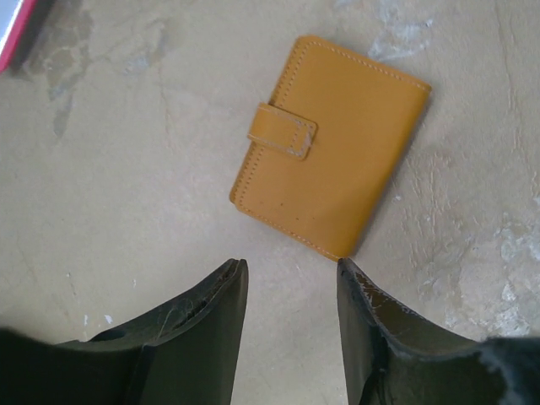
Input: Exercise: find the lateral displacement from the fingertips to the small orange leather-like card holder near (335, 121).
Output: Best guess: 2.1 cm to the right.
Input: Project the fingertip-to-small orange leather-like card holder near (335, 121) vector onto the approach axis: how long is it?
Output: Around 8.0 cm forward.
